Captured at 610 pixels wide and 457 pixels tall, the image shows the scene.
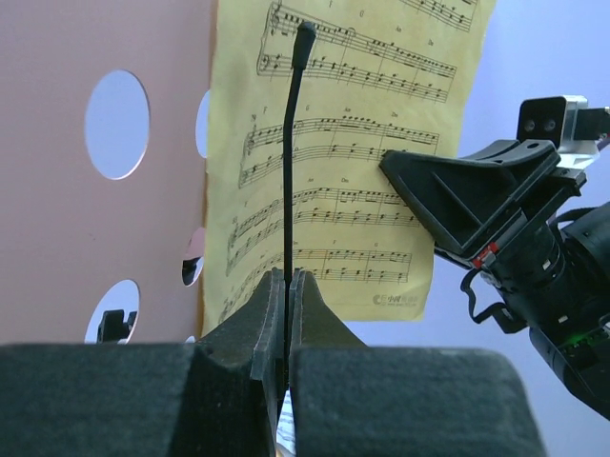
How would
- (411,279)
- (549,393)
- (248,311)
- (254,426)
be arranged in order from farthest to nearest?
(549,393), (411,279), (248,311), (254,426)

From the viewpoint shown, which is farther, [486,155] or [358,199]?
[486,155]

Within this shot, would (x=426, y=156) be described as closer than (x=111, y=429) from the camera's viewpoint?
No

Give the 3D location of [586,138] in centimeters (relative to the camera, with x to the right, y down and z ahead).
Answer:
(20.6, -7.0, 27.3)

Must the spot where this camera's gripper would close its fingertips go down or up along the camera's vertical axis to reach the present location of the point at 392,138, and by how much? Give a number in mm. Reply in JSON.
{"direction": "up", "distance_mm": 77}

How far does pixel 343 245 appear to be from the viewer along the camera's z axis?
0.241 meters

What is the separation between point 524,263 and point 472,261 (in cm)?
5.7

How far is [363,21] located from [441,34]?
0.058m

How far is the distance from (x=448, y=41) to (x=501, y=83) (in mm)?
434

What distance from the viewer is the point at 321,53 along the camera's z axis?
0.184 metres

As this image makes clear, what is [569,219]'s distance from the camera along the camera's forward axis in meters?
0.296

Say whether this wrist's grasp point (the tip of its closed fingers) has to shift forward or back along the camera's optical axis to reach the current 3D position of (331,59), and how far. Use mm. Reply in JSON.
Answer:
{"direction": "forward", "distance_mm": 38}

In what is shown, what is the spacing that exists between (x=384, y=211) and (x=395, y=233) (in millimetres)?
18

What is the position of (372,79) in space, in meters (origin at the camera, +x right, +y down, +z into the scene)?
(0.035, -0.085, 0.205)

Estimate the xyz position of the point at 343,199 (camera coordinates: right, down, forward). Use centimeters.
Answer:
(2.2, -2.1, 23.0)

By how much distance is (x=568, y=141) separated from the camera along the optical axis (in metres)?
0.276

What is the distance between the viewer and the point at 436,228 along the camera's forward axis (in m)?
0.246

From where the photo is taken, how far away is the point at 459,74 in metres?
0.234

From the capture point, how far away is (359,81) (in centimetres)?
20.2

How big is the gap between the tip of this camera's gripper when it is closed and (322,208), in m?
0.087

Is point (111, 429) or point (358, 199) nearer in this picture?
point (111, 429)

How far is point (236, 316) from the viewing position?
0.314 feet

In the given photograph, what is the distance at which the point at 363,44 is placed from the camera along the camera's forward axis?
0.632 feet

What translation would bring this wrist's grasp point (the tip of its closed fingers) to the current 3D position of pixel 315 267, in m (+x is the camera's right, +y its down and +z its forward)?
(0.012, 0.003, 0.091)

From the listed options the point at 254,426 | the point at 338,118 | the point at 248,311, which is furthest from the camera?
the point at 338,118

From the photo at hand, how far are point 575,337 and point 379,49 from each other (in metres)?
0.261

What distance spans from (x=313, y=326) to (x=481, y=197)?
8.01 inches
